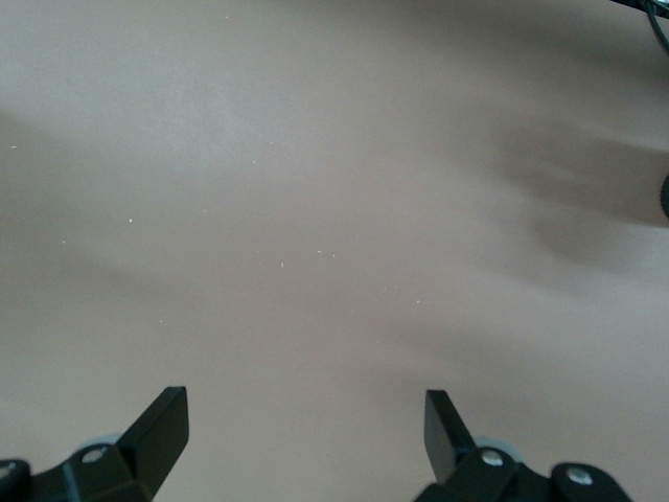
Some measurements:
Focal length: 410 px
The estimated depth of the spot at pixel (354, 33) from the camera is 52.2 cm.
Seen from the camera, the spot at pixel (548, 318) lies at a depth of 55.4 cm.
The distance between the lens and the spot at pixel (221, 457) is 59.3 cm.
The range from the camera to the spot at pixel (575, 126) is 52.5 cm.
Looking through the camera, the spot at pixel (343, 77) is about 52.9 cm away.
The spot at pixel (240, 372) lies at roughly 57.8 cm from the camera.
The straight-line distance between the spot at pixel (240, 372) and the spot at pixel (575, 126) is 56.5 cm.
